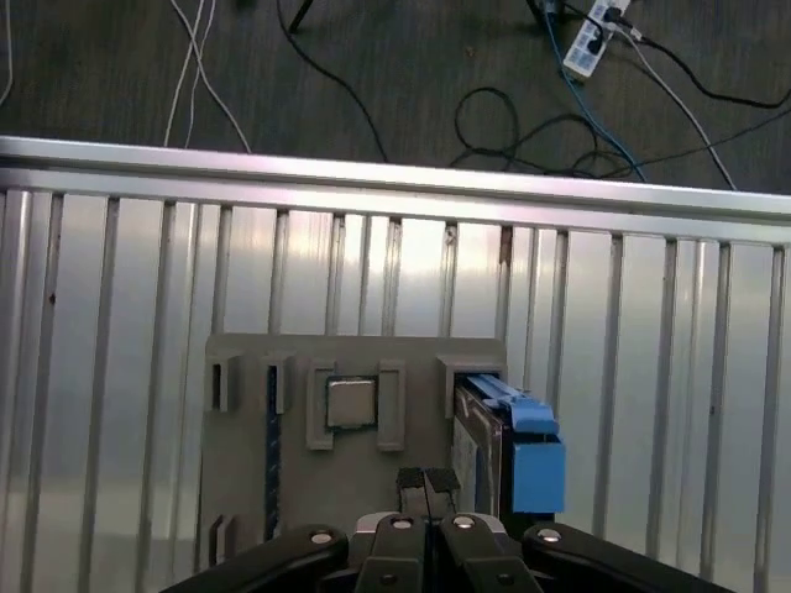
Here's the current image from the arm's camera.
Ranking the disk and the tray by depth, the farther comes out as the tray.
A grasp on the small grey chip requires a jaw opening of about 3.2 centimeters.
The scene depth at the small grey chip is 32.8 centimeters.
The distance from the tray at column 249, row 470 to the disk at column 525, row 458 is 21.7 centimeters.
